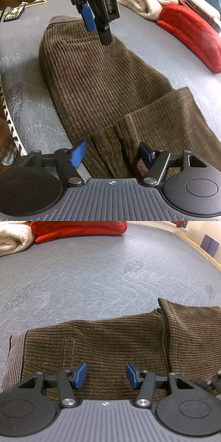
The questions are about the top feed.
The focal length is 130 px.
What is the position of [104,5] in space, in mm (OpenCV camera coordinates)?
(-8, -127, 113)

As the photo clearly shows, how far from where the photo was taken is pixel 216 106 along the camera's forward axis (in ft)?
1.432

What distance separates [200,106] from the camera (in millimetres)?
387

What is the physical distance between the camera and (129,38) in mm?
468

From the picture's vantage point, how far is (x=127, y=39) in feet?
1.511

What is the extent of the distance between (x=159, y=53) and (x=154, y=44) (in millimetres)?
73

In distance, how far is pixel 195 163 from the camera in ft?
0.233

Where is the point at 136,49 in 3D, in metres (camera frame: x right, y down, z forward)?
(0.097, -0.231, 0.436)

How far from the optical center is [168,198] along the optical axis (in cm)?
4.2

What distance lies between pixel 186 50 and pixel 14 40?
93.3cm

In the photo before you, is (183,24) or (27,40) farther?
(183,24)

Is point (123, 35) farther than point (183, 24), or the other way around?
point (183, 24)

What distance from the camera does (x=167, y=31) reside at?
733 millimetres

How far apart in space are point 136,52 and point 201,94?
325 mm

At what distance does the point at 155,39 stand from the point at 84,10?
0.536 metres

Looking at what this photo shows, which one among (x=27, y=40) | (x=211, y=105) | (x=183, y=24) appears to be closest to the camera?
(x=27, y=40)

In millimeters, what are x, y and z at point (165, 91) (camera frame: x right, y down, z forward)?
(118, -42, 251)

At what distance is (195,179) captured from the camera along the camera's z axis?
50 millimetres

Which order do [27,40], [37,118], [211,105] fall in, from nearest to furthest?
[37,118]
[27,40]
[211,105]

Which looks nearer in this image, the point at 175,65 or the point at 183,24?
the point at 175,65

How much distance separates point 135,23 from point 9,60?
0.680 meters

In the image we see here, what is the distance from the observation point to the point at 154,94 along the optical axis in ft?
0.821

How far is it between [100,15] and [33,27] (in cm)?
45.4
